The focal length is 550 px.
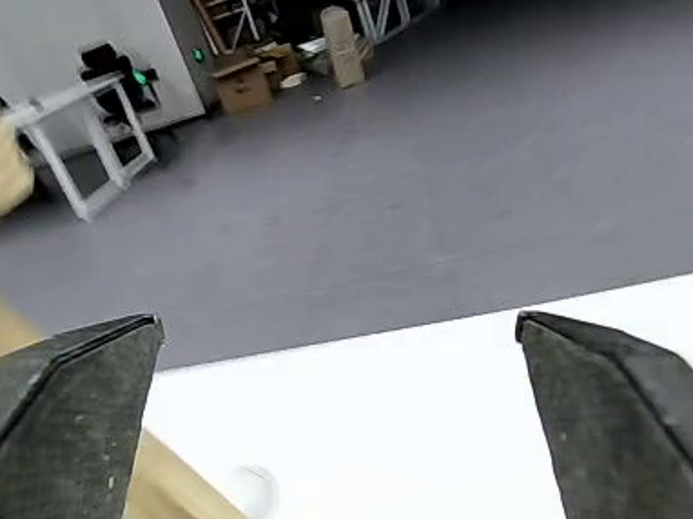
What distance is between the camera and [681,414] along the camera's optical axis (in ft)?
0.199

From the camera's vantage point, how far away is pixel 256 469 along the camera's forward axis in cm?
33.7

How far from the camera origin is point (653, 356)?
0.071 meters

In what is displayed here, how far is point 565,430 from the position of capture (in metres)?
0.083

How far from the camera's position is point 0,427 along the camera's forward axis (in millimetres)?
59

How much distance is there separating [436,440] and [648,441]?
280 mm

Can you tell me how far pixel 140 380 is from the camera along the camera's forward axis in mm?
93

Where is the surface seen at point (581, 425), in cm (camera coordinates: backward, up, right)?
(-7.7, -2.4, 3.3)

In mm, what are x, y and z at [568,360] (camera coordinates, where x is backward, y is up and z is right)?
(-81, -15, 33)

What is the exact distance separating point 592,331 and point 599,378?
0.041 feet

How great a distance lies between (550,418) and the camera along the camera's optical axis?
0.089 m

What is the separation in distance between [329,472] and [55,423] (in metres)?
0.278

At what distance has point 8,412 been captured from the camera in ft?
0.201

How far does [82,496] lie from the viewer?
2.82 inches

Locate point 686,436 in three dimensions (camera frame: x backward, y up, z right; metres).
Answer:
(-0.058, -0.019, 0.036)
